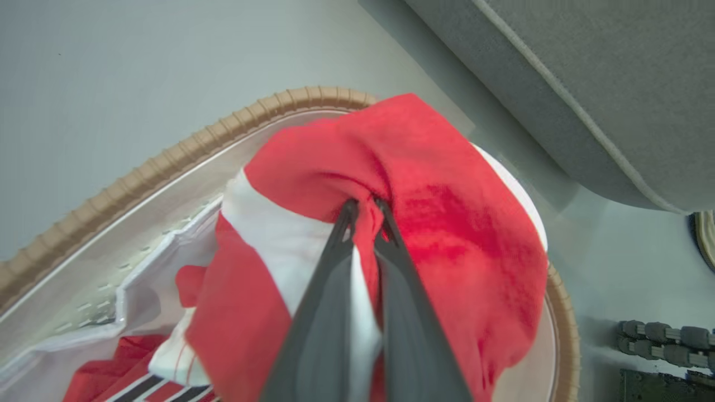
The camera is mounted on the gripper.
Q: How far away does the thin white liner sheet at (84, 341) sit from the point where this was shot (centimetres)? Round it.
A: 12 centimetres.
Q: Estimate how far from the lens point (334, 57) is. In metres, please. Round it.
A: 0.33 metres.
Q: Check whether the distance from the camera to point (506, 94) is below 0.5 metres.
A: Yes.
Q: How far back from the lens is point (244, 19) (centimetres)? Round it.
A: 31 centimetres.
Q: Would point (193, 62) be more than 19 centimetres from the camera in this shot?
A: Yes.
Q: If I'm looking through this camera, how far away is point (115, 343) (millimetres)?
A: 134 millimetres.
